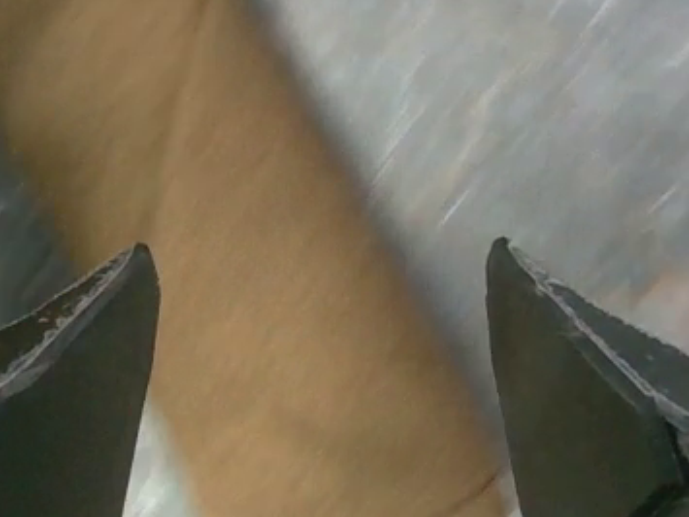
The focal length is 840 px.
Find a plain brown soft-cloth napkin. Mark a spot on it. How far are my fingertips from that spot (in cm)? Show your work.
Where the fingertips would meet: pixel (320, 264), depth ≈ 15.0 cm
Plain brown soft-cloth napkin: pixel (177, 158), depth ≈ 22.7 cm
Forward = object depth − fingertip depth = 22.7 − 15.0 = 7.7 cm
Right of the fingertips ≈ -3.9 cm
Down from the fingertips ≈ -2.0 cm
Total distance = √(forward² + right² + down²) = √(7.7² + (-3.9)² + (-2.0)²) = 8.9 cm
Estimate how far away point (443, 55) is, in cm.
23.5
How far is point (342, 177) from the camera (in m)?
0.227
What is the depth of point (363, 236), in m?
0.224
